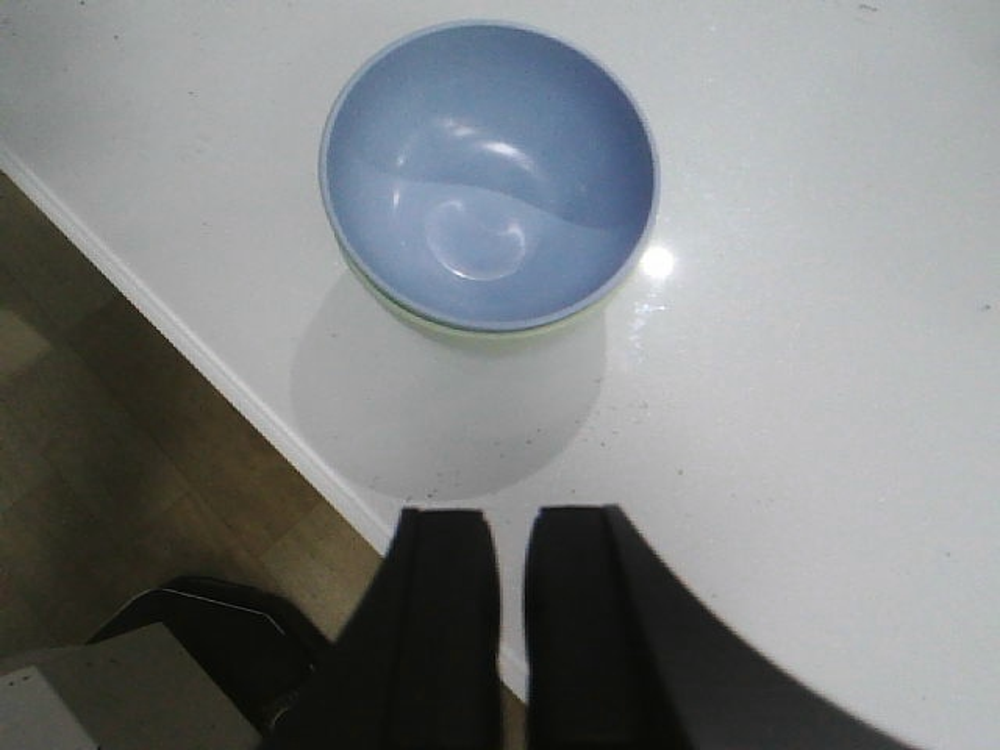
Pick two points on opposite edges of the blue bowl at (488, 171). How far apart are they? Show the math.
True span ≈ 13.6 cm
Edge pixels: (321, 177), (655, 177)
Apparent span = 655 - 321 = 334 px
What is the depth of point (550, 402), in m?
0.353
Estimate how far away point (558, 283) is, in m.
0.349
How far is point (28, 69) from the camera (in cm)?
42.8
